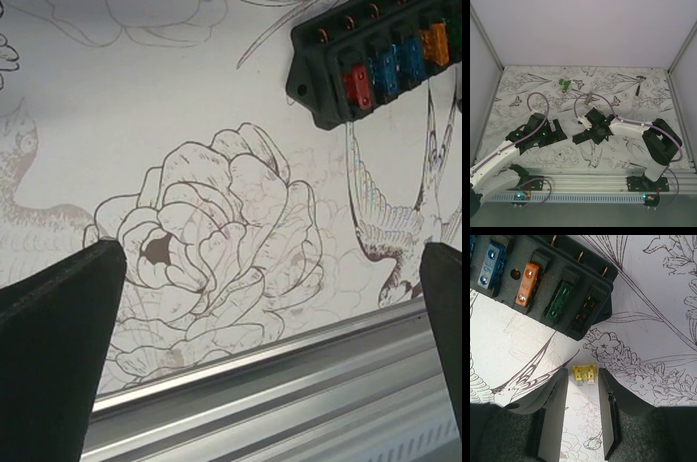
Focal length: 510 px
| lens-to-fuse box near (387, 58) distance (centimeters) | 22.1 |
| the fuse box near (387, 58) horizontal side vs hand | right |
